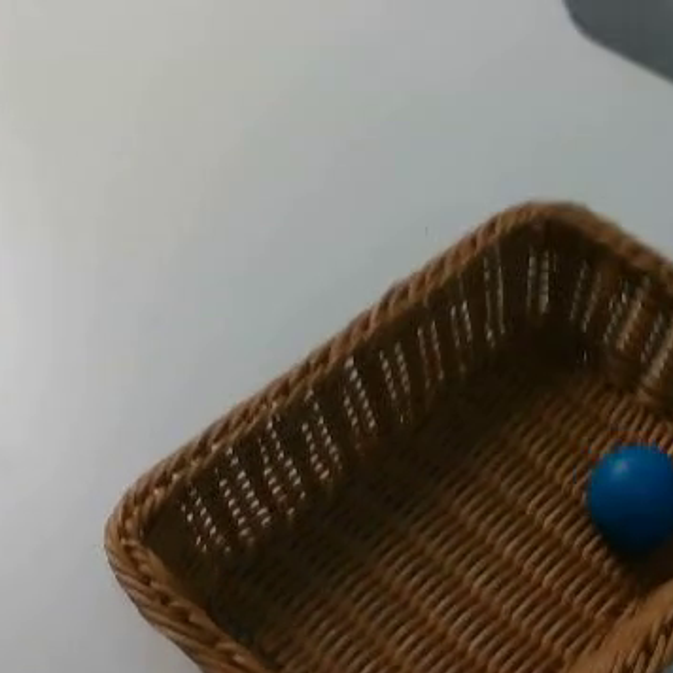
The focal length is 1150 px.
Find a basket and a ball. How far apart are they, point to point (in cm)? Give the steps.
Basket: pixel (314, 371), depth ≈ 49.7 cm
Ball: pixel (634, 496), depth ≈ 48.8 cm
Offset in the image plane ≈ 14.6 cm
Depth offset = 49.7 - 48.8 = 0.9 cm
Straight-line distance = √(offset in the image plane² + depth offset²) = √(14.6² + 0.9²) = 14.6 cm
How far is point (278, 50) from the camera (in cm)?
71.4
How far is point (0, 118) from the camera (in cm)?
66.4
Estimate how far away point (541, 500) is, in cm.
53.1
